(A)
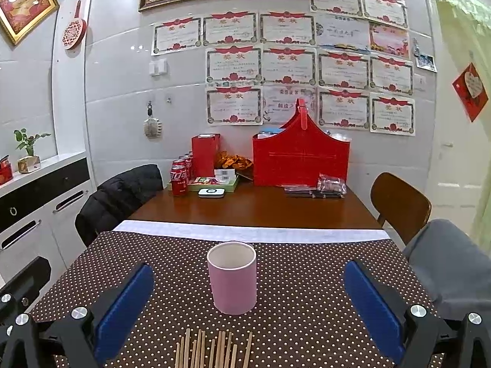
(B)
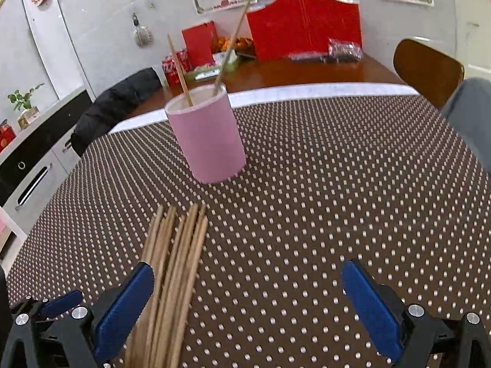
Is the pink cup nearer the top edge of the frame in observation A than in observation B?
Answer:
no
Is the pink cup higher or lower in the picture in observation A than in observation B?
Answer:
lower
